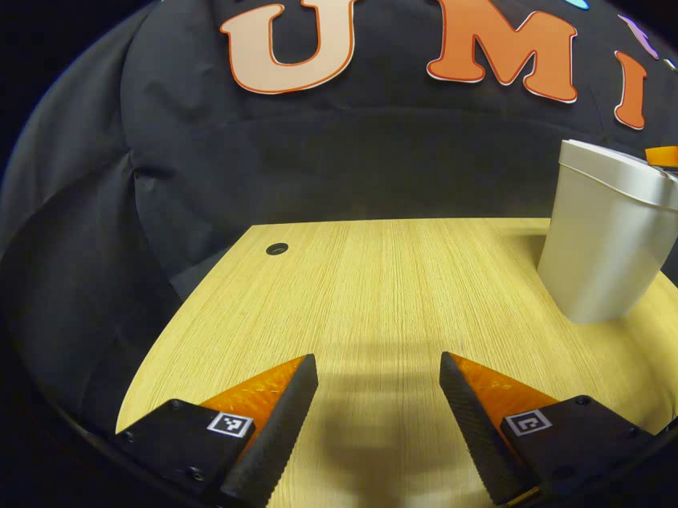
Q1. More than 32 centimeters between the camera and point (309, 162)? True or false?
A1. true

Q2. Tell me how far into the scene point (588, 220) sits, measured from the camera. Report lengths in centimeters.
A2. 21.6 centimeters

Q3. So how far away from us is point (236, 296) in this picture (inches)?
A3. 15.9 inches

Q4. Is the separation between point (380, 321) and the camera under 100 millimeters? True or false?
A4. false

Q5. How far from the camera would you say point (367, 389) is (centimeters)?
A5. 23.6 centimeters

